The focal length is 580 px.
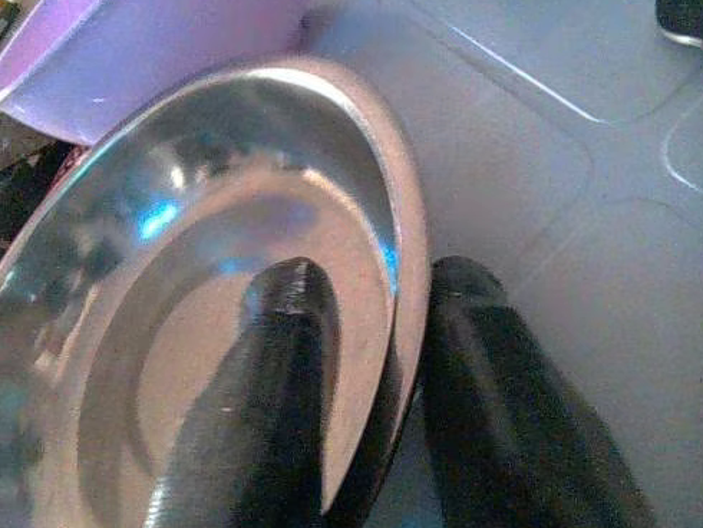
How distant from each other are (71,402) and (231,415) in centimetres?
12.9

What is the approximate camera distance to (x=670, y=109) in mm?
106

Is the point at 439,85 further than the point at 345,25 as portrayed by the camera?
No

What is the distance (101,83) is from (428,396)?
0.136m

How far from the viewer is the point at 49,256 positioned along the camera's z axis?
0.579 ft

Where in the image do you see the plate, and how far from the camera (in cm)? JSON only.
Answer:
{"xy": [147, 386], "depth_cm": 16.2}

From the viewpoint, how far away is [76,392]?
0.170m

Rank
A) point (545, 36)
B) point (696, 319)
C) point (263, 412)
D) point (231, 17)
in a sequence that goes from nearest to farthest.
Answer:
point (263, 412)
point (696, 319)
point (545, 36)
point (231, 17)

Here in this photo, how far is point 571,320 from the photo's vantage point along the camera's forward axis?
0.323ft

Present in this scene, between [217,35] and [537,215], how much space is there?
109 mm

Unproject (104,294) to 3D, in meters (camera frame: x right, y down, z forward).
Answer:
(-0.079, 0.010, 0.182)

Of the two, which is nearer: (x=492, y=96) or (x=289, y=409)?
(x=289, y=409)

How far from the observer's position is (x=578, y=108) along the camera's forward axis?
0.120 metres

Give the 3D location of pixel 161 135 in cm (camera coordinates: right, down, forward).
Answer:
(-5.5, -3.7, 16.6)

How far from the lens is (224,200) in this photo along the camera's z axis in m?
0.170

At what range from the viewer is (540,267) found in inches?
4.23

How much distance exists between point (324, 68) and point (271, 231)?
0.049 metres

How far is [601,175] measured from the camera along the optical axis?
10.9 cm
